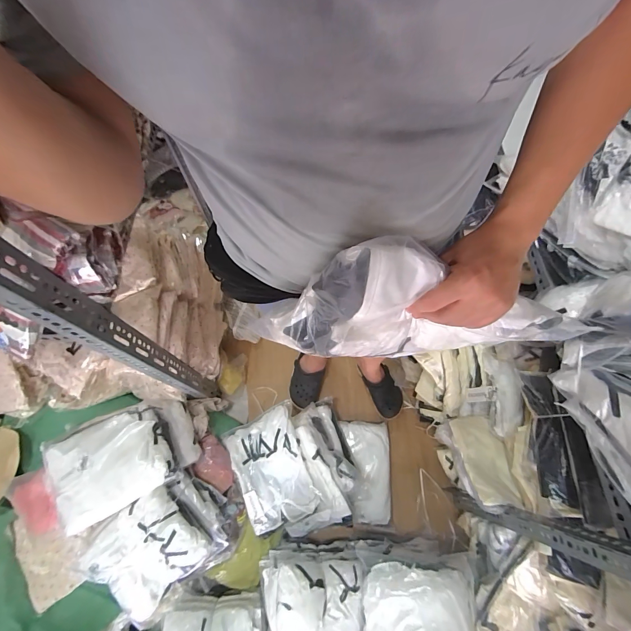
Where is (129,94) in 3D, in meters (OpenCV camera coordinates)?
(-0.109, -0.129, 0.185)

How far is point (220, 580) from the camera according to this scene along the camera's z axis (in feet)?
2.932

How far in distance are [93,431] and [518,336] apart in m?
1.054

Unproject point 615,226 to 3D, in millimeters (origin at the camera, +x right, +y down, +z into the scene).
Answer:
(429, -127, 453)

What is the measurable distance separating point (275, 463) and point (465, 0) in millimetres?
1025

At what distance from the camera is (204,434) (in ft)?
3.301

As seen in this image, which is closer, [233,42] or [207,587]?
[233,42]

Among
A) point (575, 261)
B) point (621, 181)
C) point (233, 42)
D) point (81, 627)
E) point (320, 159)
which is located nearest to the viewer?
point (233, 42)

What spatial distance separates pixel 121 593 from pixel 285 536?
44.8 centimetres

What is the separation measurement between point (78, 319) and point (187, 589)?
0.909 meters

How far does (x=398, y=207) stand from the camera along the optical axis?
255 millimetres

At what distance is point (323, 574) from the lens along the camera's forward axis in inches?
31.62

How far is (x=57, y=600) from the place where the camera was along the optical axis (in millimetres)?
861

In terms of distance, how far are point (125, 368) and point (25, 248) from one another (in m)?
0.562

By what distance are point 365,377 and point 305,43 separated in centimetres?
108.7

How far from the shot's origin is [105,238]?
19.91 inches

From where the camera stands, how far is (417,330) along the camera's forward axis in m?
0.387

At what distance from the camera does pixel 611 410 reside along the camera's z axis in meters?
0.431

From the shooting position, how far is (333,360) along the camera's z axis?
4.177 ft

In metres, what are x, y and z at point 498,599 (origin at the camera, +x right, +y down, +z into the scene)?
(0.430, 0.668, 0.745)

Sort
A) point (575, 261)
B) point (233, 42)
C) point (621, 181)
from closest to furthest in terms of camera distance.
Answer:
point (233, 42) < point (621, 181) < point (575, 261)

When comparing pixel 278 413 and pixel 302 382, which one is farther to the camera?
pixel 302 382

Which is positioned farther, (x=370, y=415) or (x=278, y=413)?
(x=370, y=415)
